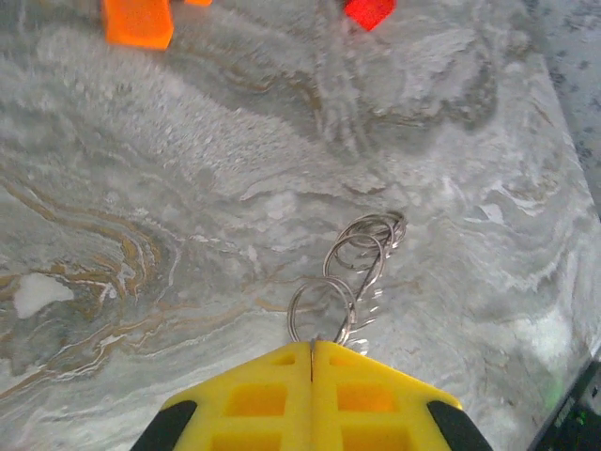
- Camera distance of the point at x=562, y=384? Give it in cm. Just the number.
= 37.9
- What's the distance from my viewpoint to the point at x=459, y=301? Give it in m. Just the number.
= 0.313
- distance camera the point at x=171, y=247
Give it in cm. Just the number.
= 19.6
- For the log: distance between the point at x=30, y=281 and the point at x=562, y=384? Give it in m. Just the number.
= 0.468
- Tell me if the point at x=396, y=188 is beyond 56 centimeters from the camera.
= no
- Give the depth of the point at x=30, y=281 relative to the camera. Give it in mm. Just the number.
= 162
